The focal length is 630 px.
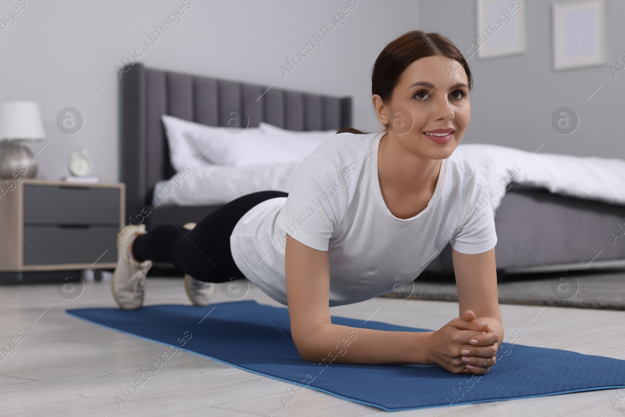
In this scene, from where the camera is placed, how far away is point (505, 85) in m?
5.61

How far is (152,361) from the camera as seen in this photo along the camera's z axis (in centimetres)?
144

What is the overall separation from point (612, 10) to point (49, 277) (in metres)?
4.65

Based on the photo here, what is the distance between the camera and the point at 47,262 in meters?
3.56

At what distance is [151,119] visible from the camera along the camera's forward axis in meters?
4.25

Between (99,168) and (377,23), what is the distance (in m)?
2.98

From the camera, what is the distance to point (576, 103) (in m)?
5.21

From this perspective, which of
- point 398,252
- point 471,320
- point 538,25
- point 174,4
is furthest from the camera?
point 538,25

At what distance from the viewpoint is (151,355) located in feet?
4.92

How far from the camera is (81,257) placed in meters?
3.69

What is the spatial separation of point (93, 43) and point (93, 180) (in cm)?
97

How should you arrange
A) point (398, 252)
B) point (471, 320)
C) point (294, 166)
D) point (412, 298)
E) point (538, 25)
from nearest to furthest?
point (471, 320)
point (398, 252)
point (412, 298)
point (294, 166)
point (538, 25)

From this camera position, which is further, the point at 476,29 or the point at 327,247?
the point at 476,29

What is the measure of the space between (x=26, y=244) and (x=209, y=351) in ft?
7.84

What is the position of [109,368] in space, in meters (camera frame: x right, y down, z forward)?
(-0.44, 0.34, 1.37)

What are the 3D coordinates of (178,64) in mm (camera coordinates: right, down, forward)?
(-964, -1037, 4524)

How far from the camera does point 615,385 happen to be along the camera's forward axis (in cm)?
111

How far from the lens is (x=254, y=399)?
1.08 metres

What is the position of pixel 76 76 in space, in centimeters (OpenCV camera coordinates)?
(-153, -86, 407)

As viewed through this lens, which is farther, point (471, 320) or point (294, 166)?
point (294, 166)

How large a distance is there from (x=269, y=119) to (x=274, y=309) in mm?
2731

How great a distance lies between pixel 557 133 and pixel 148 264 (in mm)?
4103

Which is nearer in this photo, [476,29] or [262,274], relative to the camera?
[262,274]
